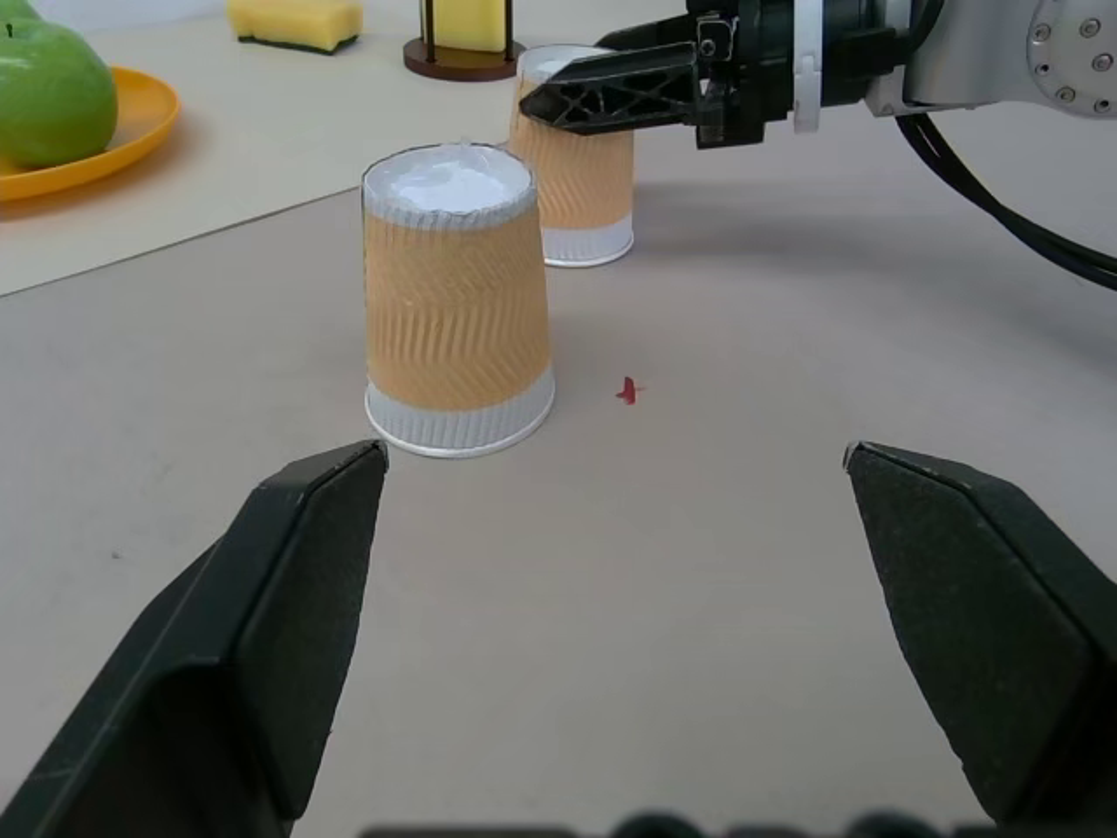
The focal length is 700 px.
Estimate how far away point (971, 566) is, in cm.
7.4
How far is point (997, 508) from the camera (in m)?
0.074
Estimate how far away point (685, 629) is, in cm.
19.3
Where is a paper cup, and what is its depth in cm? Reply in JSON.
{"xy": [456, 283], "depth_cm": 20.6}
